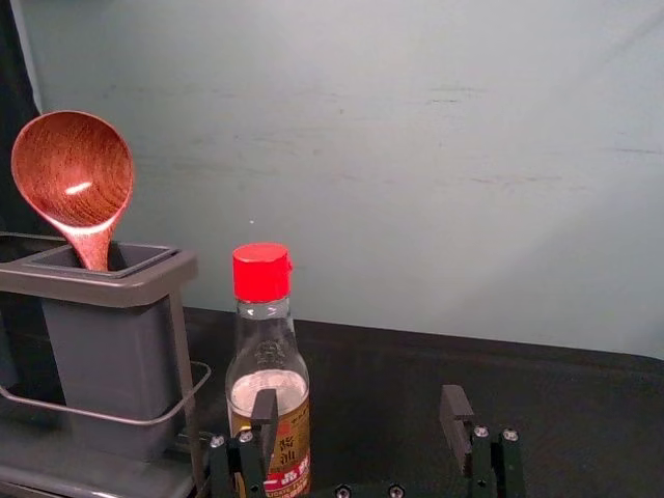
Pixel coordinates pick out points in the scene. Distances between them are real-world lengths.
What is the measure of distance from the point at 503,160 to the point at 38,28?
891 millimetres

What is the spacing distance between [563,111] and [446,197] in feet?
0.73

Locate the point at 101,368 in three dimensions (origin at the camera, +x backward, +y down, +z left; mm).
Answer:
(-221, 65, 125)

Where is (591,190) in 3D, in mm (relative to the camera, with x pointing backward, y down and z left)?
(-670, -99, -431)

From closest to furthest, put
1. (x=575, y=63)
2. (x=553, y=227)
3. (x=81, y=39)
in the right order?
(x=575, y=63)
(x=553, y=227)
(x=81, y=39)

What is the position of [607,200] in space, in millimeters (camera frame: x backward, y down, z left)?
(-670, -82, -457)

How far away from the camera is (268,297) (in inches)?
7.97

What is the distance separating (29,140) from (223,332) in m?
0.31

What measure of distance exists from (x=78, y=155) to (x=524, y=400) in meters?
0.40

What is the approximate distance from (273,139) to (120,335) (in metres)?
0.59

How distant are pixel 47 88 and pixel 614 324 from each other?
117.7 cm

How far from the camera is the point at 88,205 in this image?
0.24m

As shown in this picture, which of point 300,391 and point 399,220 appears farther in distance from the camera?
point 399,220

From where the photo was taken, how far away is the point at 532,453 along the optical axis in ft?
1.05

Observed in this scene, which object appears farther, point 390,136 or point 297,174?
point 297,174

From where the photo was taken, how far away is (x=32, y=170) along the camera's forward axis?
225 millimetres

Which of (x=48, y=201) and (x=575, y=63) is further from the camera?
(x=575, y=63)

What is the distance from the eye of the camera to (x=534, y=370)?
1.342ft

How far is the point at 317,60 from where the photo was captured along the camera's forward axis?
0.69m

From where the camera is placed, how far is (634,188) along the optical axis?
2.154ft

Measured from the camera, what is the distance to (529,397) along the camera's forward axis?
0.38 metres

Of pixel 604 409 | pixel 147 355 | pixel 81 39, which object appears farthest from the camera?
pixel 81 39

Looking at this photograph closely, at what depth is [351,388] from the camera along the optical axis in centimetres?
39.2
